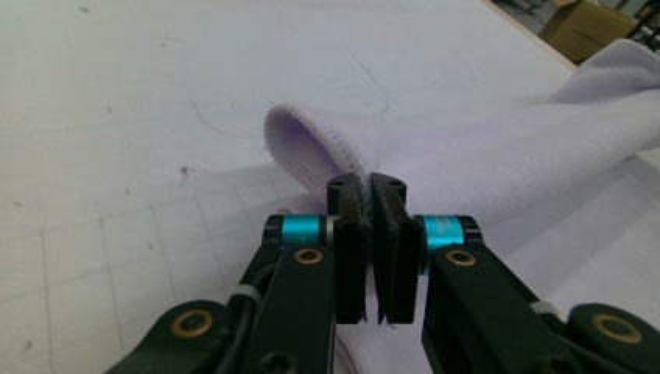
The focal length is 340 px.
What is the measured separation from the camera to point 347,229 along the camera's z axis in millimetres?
81

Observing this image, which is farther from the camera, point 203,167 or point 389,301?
point 203,167

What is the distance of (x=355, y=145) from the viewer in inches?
5.02

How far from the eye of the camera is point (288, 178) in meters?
0.188

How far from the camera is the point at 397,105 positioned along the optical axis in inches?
10.50

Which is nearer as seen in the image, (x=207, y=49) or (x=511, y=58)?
(x=207, y=49)

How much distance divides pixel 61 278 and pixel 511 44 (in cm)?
50.9

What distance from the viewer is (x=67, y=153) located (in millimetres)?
158

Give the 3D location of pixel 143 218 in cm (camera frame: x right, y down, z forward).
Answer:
(-8.3, 1.4, 15.0)

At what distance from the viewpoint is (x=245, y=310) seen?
61 millimetres

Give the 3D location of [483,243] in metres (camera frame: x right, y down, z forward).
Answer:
(0.036, 0.013, 0.080)

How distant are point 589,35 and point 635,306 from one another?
2.768 meters

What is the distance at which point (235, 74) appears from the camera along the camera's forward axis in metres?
0.232

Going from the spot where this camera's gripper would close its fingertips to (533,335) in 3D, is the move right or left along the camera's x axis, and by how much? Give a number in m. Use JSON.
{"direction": "right", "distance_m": 0.021}

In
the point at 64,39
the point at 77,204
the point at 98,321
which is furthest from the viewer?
the point at 64,39

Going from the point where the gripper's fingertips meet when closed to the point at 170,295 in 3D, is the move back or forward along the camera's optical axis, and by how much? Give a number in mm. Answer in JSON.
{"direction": "forward", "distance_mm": 20}

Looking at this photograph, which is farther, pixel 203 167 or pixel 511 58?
pixel 511 58

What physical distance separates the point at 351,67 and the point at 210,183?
165 mm

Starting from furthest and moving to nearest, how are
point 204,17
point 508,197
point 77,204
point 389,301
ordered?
point 204,17 → point 508,197 → point 77,204 → point 389,301

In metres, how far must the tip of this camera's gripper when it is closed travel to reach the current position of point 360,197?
0.008

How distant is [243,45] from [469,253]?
23.9cm

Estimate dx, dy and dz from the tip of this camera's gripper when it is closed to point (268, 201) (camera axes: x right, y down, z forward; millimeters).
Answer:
(-41, 0, 61)

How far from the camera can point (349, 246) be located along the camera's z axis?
82mm

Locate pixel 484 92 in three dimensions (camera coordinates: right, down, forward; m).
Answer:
(0.150, -0.092, 0.327)

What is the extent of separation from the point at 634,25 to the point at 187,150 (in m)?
2.977

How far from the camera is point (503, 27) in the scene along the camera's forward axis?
0.474 metres

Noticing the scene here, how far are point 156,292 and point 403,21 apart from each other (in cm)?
36.6
